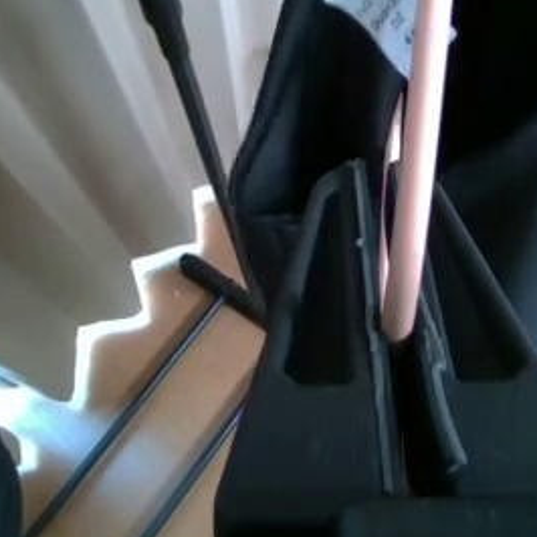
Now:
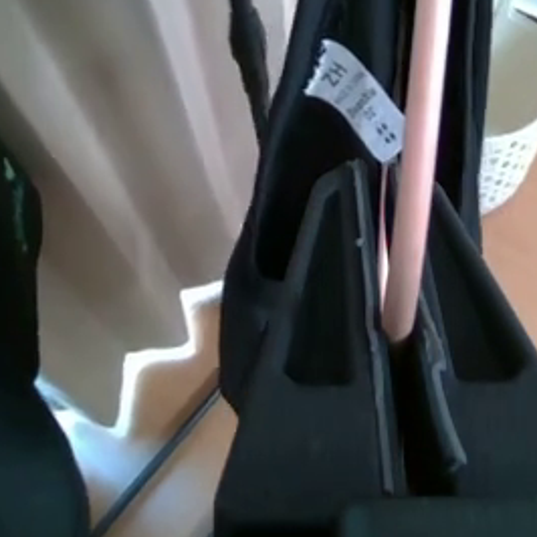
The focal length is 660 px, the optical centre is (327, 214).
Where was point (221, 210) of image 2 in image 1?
[164, 176]
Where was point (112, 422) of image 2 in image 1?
[67, 397]
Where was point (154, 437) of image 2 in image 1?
[110, 407]
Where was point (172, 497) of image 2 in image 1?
[130, 467]
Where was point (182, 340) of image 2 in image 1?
[136, 310]
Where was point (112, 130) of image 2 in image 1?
[37, 99]
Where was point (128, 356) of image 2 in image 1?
[80, 329]
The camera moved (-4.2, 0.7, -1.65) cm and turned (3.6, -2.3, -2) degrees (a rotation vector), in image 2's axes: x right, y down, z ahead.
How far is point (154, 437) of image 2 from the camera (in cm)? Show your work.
Match in image 1: (110, 407)
Lens distortion: small
Corrected for the turn = (110, 407) rotated by (-3.6, 2.3, 2) degrees = (128, 443)
Parallax in x = 128 − 154 = -26 px
Pixels from centre = 128 − 327 = -199 px
Depth = (focal length × move right − pixels from centre × move ahead) / parallax = (660 × (-4.2) − (-199) × (-1.65)) / (-26) = (-2772 − 328.35) / (-26) = -3100.35 / (-26) = 119.2 cm
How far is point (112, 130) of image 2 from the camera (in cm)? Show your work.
Match in image 1: (37, 99)
Lens distortion: small
Corrected for the turn = (37, 99) rotated by (-3.6, 2.3, 2) degrees = (74, 134)
Parallax in x = 74 − 112 = -38 px
Pixels from centre = 74 − 327 = -253 px
Depth = (focal length × move right − pixels from centre × move ahead) / parallax = (660 × (-4.2) − (-253) × (-1.65)) / (-38) = (-2772 − 417.45) / (-38) = -3189.45 / (-38) = 83.9 cm
